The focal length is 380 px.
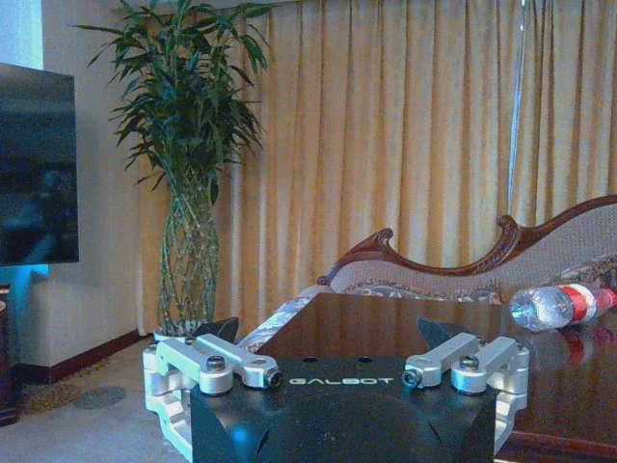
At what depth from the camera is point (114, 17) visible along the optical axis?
2.49m

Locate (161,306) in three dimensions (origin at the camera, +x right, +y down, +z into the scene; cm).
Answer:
(-78.0, 36.4, 198.3)

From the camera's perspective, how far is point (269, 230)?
2591 millimetres

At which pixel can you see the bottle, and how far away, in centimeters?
[559, 304], 54.7 centimeters

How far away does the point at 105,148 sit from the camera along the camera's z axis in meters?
2.46

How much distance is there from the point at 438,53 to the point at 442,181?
781mm

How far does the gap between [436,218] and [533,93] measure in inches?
35.63

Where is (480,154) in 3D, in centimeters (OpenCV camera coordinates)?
(101.9, -49.1, 226.5)

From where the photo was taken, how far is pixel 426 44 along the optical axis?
231.1 centimetres

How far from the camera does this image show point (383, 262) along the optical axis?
1885 mm

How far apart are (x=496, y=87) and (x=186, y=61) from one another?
1.78 metres

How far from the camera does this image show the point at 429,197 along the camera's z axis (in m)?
2.36

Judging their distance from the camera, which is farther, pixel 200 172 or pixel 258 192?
pixel 258 192

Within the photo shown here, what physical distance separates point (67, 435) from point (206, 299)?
0.85 m

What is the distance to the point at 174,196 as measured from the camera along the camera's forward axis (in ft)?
6.33

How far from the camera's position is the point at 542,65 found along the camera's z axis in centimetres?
219.1

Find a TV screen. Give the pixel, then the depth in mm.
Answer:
[38, 164], 1826 mm

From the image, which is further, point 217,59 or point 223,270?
point 223,270

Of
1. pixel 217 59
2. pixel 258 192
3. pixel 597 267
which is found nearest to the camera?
pixel 597 267
